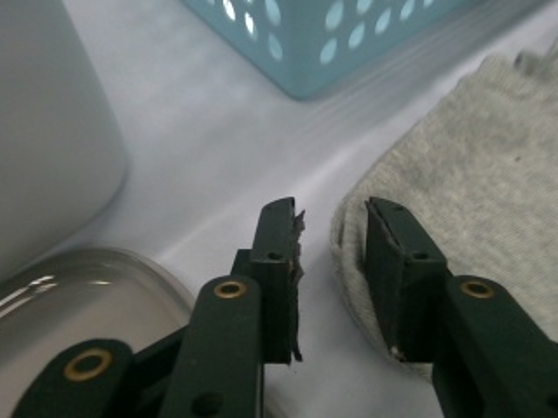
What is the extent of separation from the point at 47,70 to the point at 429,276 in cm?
9.3

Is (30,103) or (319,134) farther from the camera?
(319,134)

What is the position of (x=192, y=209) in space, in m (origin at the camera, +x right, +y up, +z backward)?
(-0.030, 0.000, -0.135)

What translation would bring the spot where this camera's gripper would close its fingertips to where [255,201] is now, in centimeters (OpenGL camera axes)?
(-2.2, 1.0, -2.4)

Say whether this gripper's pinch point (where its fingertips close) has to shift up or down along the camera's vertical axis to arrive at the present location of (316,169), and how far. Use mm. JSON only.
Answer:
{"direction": "up", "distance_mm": 22}

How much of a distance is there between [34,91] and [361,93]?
121 mm

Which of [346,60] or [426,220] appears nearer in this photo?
[426,220]

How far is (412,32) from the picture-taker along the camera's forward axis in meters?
0.174

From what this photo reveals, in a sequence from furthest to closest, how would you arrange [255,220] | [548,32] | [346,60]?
[548,32]
[346,60]
[255,220]

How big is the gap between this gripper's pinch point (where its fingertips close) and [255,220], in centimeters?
3.0

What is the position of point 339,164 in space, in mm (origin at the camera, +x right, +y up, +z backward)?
(23, 17, -144)

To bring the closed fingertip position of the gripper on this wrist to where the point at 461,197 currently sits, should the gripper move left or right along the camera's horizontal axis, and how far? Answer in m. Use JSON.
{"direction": "right", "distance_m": 0.043}

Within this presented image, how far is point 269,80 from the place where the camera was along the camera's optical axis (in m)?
0.165

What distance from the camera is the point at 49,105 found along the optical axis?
91 mm

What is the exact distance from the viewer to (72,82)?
0.096 meters

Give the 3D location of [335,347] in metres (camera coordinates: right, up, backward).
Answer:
(0.017, -0.042, -0.113)

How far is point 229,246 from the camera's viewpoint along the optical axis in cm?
12.8

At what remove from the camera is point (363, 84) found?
6.48 inches

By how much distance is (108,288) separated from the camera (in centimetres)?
11.8

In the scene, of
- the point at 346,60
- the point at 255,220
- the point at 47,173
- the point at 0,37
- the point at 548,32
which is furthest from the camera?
the point at 548,32

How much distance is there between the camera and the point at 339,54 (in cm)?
14.9

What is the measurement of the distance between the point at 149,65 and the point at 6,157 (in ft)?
0.317

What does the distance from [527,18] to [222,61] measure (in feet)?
0.516

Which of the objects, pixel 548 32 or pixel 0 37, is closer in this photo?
pixel 0 37

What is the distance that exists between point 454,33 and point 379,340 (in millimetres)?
158

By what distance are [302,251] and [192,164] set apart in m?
0.054

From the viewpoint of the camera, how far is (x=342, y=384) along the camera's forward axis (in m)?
0.108
